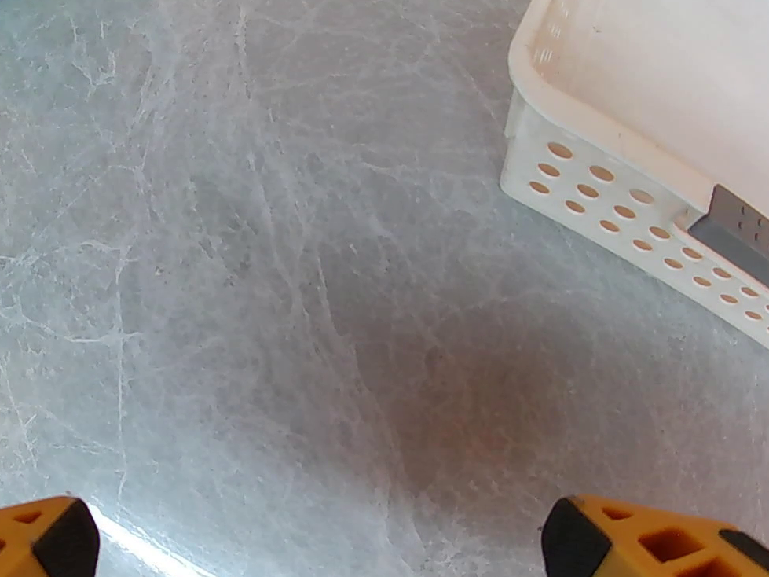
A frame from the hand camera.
What is the vertical displacement of the white basket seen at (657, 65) from the gripper axis in the gripper's own frame?
[A] up: 7.8 centimetres
[B] down: 7.8 centimetres
Answer:
A
Please say if the white basket is on the left or right of the tool.
[A] right
[B] left
Answer:
A
how far in front of the tool tip is the white basket, along the approach
[A] 11.3 centimetres
[B] 5.4 centimetres
[C] 7.8 centimetres
[D] 16.3 centimetres
Answer:
D
